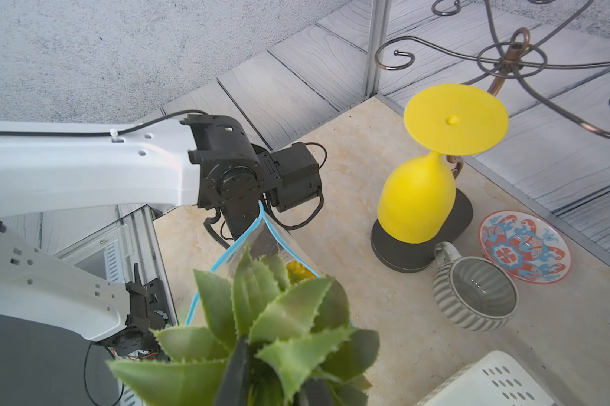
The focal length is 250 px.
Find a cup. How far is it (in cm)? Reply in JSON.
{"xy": [475, 293], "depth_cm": 37.7}
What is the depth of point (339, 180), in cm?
58.5
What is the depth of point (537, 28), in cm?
40.3
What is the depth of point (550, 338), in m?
0.369
